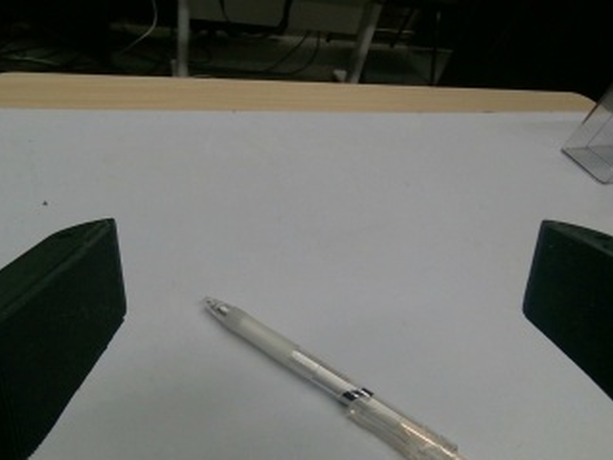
- Point to the pen, then give the depth in mm.
- (326, 376), 203 millimetres
- Depth reading at point (33, 217)?
- 238 millimetres
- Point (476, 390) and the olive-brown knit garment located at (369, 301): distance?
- Not in frame
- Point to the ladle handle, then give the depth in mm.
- Not in view
